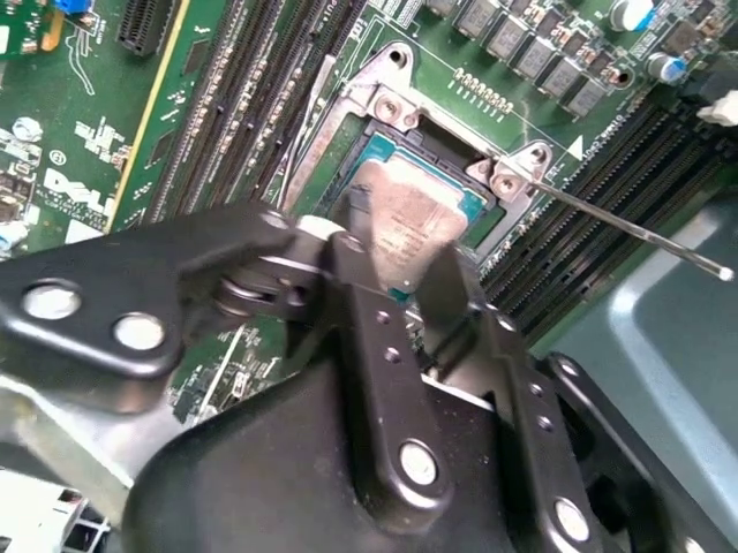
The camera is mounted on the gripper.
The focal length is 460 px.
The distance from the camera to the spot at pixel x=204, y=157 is 6.0 in.
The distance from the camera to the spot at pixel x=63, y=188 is 6.4 in.
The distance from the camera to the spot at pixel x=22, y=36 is 4.6 in.
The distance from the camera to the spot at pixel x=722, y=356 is 5.4 in.
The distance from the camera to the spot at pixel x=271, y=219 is 4.3 in.
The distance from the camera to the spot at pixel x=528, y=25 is 5.1 in.
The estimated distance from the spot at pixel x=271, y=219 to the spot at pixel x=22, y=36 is 3.2 in.
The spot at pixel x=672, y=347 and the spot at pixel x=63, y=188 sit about 8.6 in from each other.
